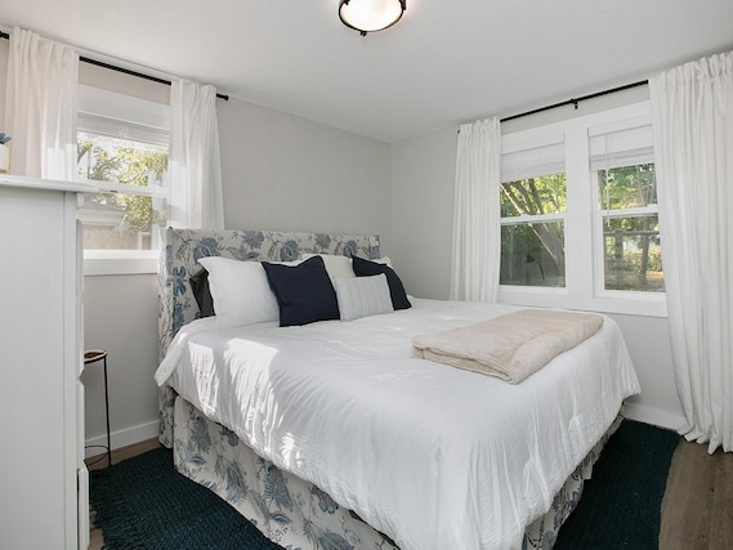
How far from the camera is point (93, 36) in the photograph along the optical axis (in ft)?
7.25

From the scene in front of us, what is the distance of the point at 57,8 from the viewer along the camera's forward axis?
6.47ft

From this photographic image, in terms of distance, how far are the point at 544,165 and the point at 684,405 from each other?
6.55 feet

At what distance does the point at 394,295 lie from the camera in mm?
2878

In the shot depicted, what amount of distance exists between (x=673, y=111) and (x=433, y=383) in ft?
8.54

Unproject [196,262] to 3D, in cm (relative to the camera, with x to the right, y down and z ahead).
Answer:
(-109, -8, 251)

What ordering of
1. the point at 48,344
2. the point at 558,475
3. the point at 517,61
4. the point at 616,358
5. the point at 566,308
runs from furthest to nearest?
the point at 566,308 → the point at 517,61 → the point at 616,358 → the point at 558,475 → the point at 48,344

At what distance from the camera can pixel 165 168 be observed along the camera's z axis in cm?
274

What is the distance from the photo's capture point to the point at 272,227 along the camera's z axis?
3.27m

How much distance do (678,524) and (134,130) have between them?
366 centimetres

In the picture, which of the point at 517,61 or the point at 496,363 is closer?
the point at 496,363

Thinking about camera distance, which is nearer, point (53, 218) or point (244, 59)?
point (53, 218)

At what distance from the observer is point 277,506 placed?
63.6 inches

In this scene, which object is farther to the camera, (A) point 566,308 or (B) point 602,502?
(A) point 566,308

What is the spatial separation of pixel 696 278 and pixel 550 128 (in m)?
1.53

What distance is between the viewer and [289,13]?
2016mm

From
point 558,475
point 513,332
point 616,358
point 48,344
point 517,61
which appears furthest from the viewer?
point 517,61

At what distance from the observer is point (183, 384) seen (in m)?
2.08

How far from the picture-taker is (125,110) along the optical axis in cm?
254

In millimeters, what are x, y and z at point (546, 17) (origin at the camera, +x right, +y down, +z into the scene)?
(953, -1361, 2049)

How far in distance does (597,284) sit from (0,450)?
3.38 m

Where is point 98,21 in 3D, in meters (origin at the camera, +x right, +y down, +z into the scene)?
(-1.41, -1.33, 2.07)

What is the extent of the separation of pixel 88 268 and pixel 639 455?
11.3ft
